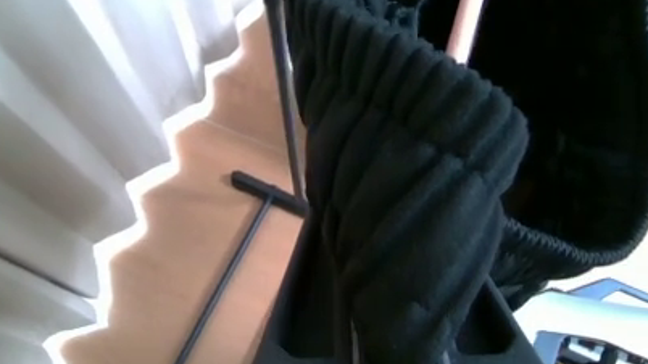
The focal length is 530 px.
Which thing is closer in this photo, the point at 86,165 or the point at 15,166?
the point at 15,166

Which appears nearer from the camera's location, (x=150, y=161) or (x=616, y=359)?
(x=616, y=359)

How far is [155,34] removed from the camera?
1258 mm

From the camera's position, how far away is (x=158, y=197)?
1440mm

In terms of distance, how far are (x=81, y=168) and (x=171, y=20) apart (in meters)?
0.41

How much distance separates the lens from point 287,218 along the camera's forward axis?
4.580 feet

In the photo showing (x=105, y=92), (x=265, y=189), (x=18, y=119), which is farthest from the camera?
(x=265, y=189)

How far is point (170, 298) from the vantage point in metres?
1.31

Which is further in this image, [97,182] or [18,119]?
[97,182]

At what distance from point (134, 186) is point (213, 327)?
0.45m

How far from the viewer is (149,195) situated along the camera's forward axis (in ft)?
4.74

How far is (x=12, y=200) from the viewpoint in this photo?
3.308 feet

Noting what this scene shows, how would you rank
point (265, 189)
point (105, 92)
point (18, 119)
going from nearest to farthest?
point (18, 119)
point (105, 92)
point (265, 189)

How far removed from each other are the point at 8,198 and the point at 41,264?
0.18 meters

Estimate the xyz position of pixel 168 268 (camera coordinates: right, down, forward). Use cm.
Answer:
(-39.8, 22.5, 134.9)

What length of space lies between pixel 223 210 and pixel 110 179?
0.29 metres

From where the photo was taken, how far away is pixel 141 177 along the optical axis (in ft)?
4.78

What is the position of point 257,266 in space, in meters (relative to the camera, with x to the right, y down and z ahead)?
(-0.169, 0.220, 1.342)

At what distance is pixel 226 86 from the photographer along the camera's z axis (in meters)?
1.60

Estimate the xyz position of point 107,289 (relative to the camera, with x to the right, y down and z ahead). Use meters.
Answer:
(-0.551, 0.276, 1.333)

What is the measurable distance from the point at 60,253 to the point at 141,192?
0.31 m

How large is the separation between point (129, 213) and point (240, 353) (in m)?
0.48

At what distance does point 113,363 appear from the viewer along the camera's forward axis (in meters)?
1.25
